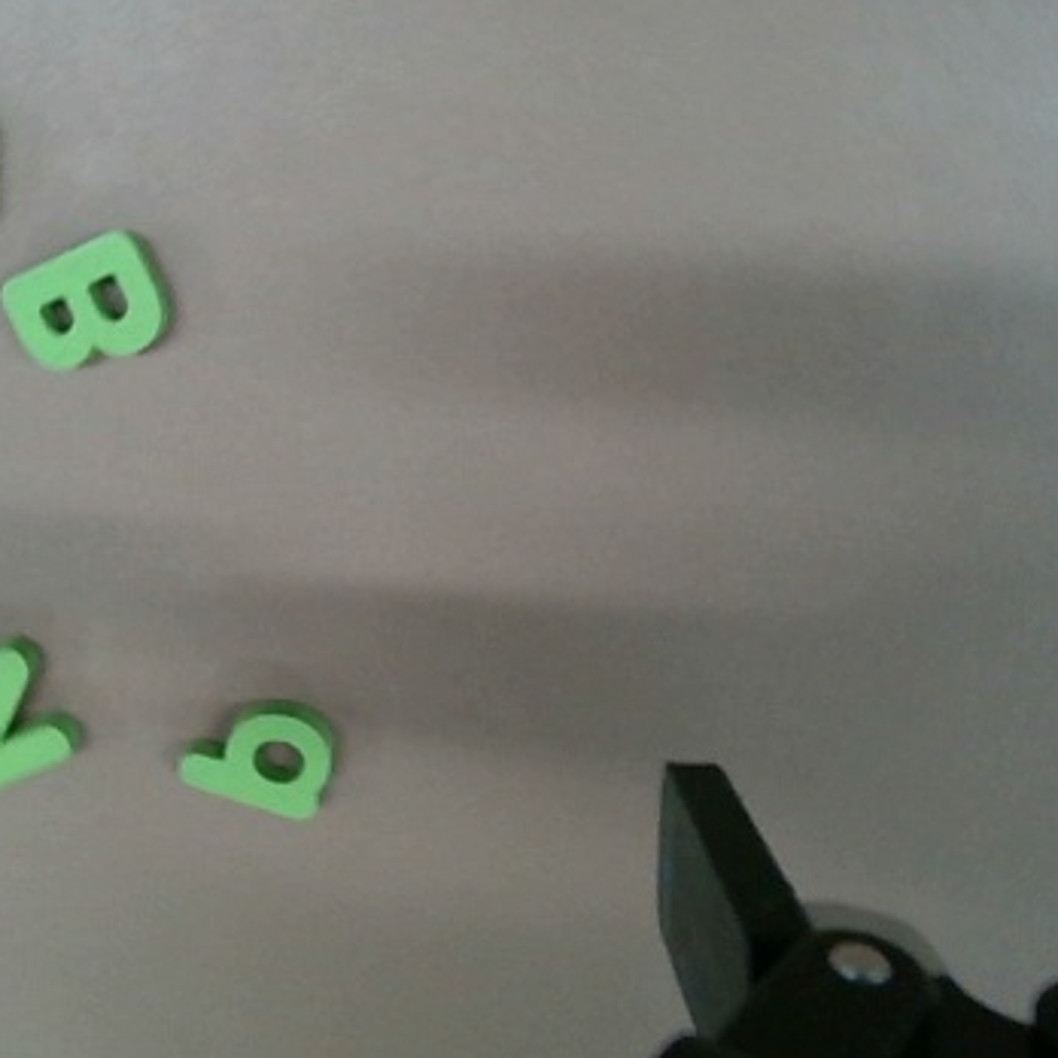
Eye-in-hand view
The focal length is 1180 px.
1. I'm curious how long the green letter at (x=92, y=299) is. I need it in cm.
3.3 cm
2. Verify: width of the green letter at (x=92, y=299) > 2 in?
nope
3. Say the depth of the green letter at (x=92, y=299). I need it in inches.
9.8 in
